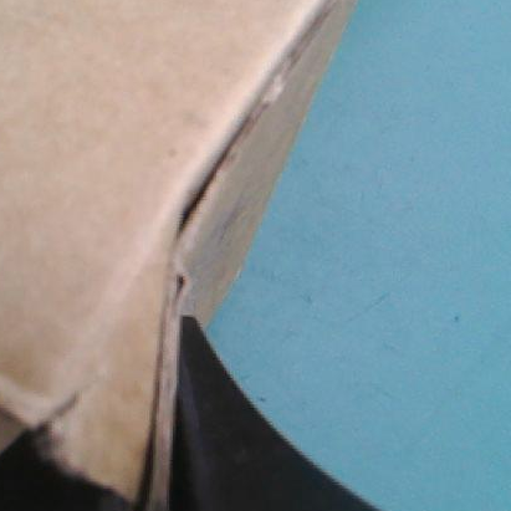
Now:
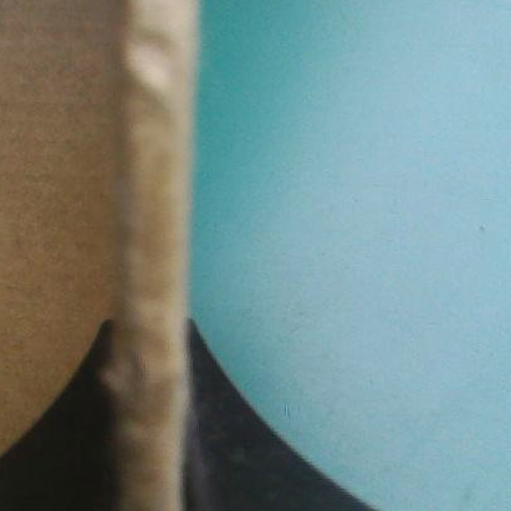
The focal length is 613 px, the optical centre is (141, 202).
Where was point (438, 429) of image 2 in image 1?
out of view
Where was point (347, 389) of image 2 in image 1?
[433, 190]
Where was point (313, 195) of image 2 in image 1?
[436, 1]
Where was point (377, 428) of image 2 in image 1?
[456, 230]
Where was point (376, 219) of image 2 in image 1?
[496, 38]
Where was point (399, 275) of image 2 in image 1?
[509, 96]
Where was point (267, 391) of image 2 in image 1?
[350, 175]
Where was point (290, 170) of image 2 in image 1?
out of view
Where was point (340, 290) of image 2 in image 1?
[445, 97]
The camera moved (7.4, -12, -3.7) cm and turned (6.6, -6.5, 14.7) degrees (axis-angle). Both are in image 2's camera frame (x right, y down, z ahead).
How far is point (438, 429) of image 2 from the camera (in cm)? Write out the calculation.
Same point in image 1: out of view, so can't triangulate
Depth ≈ 33.3 cm
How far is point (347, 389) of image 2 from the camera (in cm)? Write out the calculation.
Same point in image 1: (433, 190)
Lens distortion: small
Without the rotation = (433, 190) rotated by (-6.6, 6.5, -14.7) degrees = (517, 174)
Parallax in y = 174 - 389 = -215 px
Pixels from centre = 174 - 202 = -28 px
Depth = (focal length · move down - pixels from centre · move ahead) / parallax = (613 · (-12) - (-28) · (-3.7)) / (-215) = (-7356 - 103.6) / (-215) = -7459.6 / (-215) = 34.7 cm
